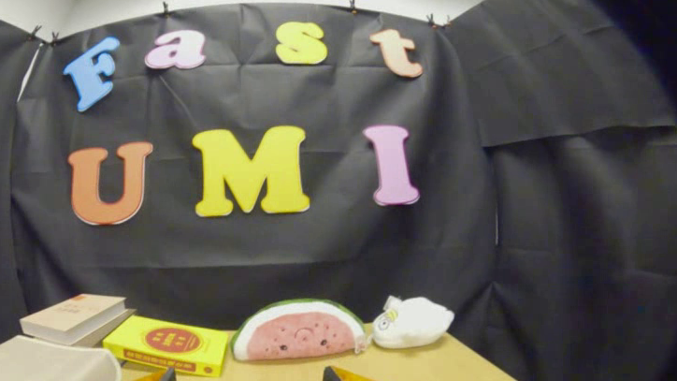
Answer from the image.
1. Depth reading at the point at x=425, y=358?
22.3 in
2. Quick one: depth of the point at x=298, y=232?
36.0 in
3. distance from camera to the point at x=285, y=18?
41.8 in
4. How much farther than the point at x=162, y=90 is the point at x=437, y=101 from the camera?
7.7 in
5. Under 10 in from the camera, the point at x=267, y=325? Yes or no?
no
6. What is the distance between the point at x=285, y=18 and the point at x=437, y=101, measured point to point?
28.0 in
